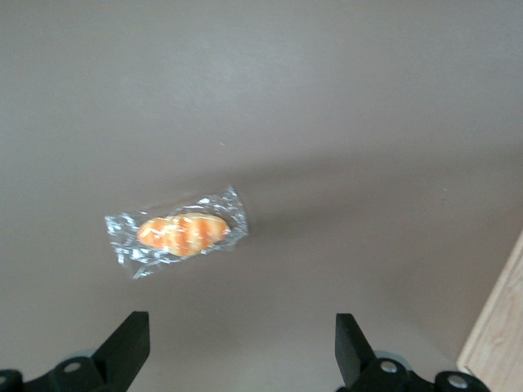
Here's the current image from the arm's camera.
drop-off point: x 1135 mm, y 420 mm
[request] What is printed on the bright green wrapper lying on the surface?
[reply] The wrapper is clear, not green.
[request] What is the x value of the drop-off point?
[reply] The x value of the drop-off point is 1135 mm.
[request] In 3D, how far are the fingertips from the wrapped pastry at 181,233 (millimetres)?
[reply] Distance from the fingertips to the wrapped pastry at 181,233: 302 millimetres.
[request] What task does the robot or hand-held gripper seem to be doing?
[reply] It seems to be getting ready to pick up a small item from the surface below.
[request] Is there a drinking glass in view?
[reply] No, there is no drinking glass in view.
